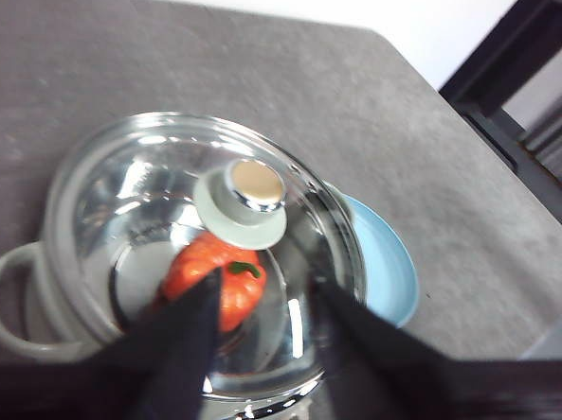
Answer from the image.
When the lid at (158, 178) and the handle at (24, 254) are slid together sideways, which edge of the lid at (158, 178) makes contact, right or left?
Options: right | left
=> left
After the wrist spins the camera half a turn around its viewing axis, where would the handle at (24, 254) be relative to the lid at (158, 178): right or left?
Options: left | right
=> right
